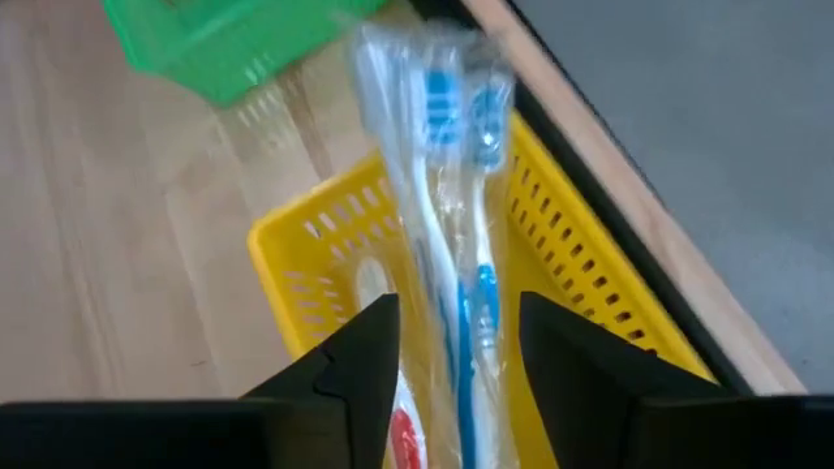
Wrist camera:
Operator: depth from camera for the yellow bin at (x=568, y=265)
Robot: approximately 16.5cm
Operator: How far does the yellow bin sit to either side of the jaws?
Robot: right by 4.6cm
